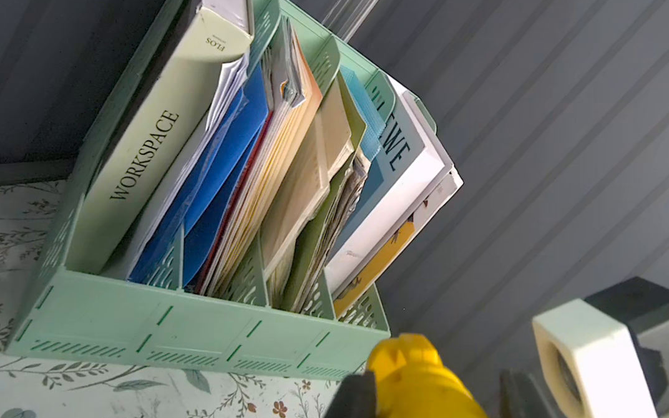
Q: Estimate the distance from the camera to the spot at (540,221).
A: Around 0.568 m
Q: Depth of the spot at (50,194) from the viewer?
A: Around 0.497 m
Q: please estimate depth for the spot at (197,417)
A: Around 0.430 m
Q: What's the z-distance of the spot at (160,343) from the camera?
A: Around 0.419 m
